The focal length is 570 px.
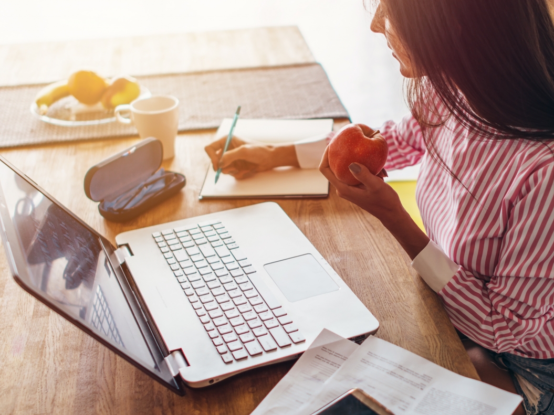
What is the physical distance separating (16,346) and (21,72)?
1.13m

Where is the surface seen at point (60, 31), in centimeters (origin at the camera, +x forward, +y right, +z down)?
(387, -145, -119)

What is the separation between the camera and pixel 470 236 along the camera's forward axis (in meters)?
0.84

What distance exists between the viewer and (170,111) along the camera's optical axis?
1174mm

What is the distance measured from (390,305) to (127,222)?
49 cm

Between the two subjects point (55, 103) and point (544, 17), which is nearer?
point (544, 17)

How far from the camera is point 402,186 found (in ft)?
5.15

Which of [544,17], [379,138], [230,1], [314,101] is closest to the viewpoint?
[544,17]

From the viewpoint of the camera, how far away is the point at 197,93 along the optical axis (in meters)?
1.49

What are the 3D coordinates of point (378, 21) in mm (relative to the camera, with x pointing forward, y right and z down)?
(849, 153, -279)

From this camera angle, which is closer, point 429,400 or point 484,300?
point 429,400

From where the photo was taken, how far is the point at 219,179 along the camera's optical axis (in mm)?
1122

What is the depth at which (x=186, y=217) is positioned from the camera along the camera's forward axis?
1.02 meters

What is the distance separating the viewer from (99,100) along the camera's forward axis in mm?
1413

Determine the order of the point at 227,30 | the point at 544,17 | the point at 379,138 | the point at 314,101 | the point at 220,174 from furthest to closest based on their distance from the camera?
the point at 227,30 > the point at 314,101 > the point at 220,174 > the point at 379,138 > the point at 544,17

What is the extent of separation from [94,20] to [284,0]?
4.76 ft

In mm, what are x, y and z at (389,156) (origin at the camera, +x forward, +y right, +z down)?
(1194, 239, -108)

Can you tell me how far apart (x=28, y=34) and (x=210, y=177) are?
319cm

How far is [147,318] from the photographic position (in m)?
0.77

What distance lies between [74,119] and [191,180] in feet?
1.45

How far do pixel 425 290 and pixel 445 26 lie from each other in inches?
14.4

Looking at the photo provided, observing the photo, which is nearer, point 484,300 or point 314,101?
point 484,300

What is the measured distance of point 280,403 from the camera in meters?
0.63
